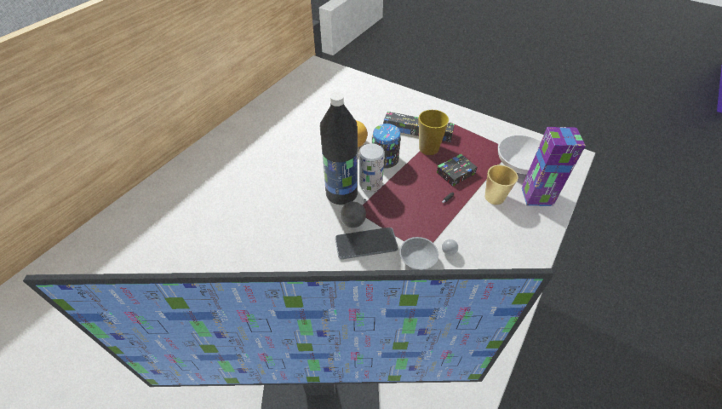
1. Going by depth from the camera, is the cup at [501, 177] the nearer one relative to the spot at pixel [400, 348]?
no
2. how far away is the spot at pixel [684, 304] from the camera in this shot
about 192.2 cm
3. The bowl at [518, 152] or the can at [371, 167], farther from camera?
the bowl
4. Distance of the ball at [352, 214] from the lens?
about 100.6 cm
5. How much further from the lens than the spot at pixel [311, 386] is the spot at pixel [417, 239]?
about 25.9 cm
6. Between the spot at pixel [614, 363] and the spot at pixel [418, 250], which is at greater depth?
the spot at pixel [614, 363]
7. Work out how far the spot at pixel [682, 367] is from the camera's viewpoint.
about 173.2 cm
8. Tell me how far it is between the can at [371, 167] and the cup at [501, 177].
about 35.3 cm
